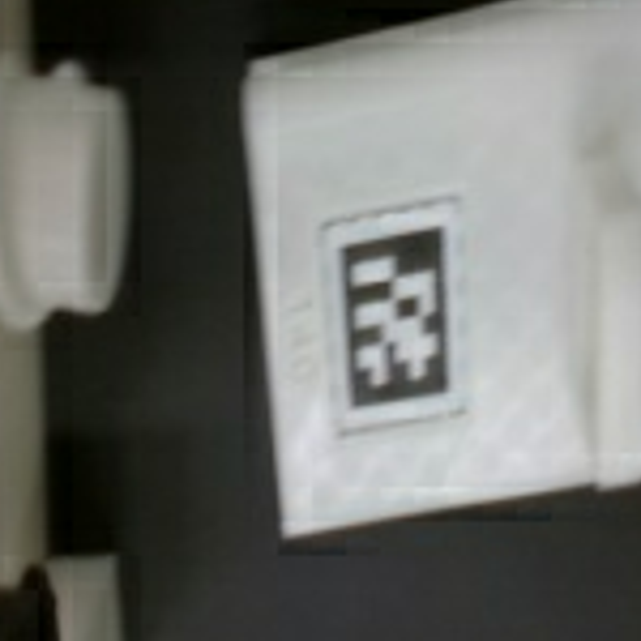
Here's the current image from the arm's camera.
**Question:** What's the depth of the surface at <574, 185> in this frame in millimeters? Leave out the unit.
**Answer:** 123

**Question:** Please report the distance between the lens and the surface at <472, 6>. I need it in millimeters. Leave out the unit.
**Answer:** 129

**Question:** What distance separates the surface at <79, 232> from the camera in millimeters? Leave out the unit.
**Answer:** 104

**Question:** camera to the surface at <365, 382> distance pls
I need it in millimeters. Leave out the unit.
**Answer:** 135

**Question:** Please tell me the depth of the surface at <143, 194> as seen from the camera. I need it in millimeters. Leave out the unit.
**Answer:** 142

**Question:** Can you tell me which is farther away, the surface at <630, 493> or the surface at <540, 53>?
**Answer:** surface at <630, 493>

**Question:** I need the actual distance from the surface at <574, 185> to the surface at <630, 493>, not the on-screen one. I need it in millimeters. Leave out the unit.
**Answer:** 51

